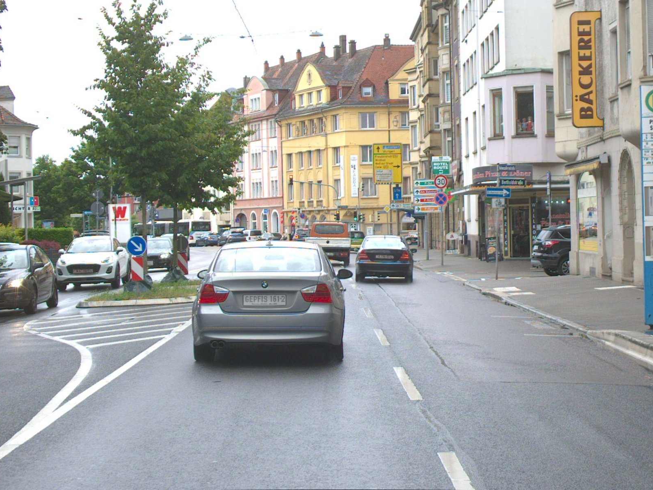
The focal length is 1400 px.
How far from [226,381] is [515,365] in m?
3.69

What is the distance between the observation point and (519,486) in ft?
28.1

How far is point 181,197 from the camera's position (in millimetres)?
36038

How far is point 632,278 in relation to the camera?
34703 millimetres

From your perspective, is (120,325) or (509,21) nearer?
(120,325)

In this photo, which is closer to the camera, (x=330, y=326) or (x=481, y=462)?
(x=481, y=462)

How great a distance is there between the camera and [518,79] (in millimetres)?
55904

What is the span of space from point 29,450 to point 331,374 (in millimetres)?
5486

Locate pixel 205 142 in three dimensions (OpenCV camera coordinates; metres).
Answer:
(-2.74, -2.30, 31.69)

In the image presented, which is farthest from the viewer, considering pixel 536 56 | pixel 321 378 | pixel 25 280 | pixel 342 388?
pixel 536 56

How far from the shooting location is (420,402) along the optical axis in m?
12.6

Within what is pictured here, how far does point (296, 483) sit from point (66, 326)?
16.4 meters

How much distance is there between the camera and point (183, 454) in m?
9.62

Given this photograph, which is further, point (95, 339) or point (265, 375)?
point (95, 339)

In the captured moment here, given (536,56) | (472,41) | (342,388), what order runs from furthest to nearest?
(472,41) → (536,56) → (342,388)

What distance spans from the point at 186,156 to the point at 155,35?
8.97 feet

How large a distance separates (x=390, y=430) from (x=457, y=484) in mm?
2419

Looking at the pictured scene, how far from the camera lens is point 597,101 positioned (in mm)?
36309

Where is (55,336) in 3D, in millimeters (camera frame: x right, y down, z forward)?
(-4209, 1418, 21768)

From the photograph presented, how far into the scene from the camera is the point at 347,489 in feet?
27.8

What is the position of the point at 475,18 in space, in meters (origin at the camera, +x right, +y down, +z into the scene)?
(7.77, -11.71, 72.84)

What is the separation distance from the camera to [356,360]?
16.6 meters

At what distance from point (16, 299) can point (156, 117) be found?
4.96 meters
